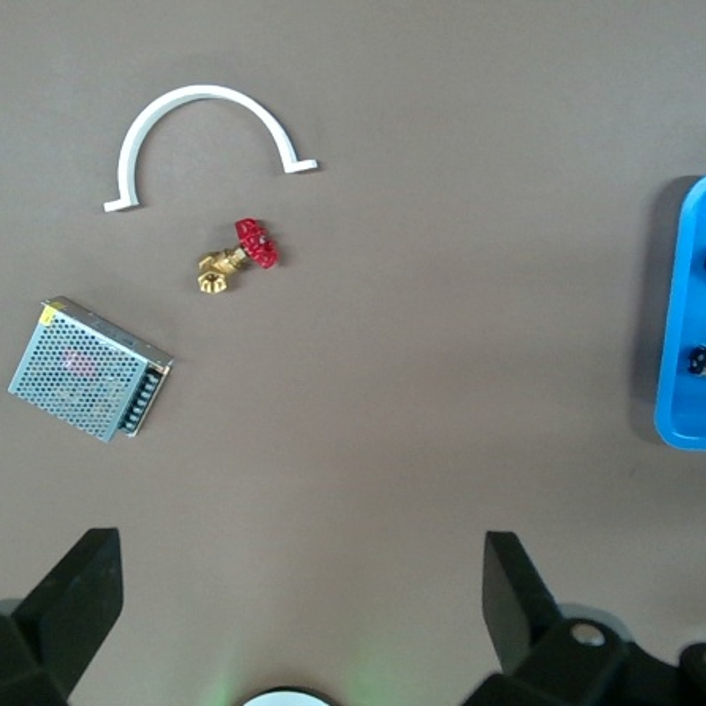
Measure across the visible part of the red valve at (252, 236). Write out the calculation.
Actual size ≈ 5.0 cm
Edge pixels: (242, 220), (272, 267)
Apparent size = √((272 - 242)² + (267 - 220)²) = 56 px
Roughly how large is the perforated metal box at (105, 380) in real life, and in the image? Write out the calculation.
Actual size ≈ 12.6 cm
Edge pixels: (31, 341), (149, 404)
Apparent size = √((149 - 31)² + (404 - 341)²) = 134 px
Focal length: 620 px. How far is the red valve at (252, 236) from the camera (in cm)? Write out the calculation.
Depth = focal length × actual size / apparent size = 620 × 5.0 / 56 = 55.4 cm
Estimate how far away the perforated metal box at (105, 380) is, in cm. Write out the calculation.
Depth = focal length × actual size / apparent size = 620 × 12.6 / 134 = 58.3 cm
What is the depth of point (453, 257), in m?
0.590
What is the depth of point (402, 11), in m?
0.543
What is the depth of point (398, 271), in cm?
59.5
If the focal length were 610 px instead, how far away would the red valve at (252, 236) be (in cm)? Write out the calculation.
Depth = focal length × actual size / apparent size = 610 × 5.0 / 56 = 54.5 cm
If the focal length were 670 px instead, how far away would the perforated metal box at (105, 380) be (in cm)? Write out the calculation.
Depth = focal length × actual size / apparent size = 670 × 12.6 / 134 = 63.0 cm
